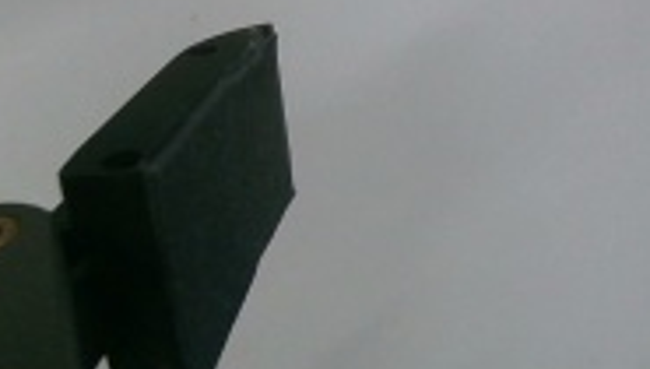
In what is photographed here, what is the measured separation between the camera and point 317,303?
0.192 meters

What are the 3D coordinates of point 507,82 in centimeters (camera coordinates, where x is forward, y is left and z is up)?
(21.6, -5.3, 2.9)

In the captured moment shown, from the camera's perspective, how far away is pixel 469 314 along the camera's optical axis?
19.3 centimetres

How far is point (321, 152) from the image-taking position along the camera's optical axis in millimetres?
205

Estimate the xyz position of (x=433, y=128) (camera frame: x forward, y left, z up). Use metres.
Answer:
(0.210, -0.030, 0.015)

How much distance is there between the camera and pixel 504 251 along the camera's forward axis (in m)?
0.199

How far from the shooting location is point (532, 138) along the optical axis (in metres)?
0.210

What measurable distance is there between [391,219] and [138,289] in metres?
0.125

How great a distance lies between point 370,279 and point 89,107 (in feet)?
0.271

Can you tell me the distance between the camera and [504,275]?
19.6cm

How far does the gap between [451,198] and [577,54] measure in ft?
0.207

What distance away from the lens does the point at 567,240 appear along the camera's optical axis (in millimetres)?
201

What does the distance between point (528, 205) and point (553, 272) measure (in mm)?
19

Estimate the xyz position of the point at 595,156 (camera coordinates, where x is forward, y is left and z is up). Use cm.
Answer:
(20.9, -7.7, 0.7)

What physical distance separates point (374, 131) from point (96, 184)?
0.135 meters

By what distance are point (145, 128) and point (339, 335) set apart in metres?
0.116

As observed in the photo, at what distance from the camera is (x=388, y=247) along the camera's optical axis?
197 millimetres

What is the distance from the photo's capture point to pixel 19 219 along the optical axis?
8.2 cm
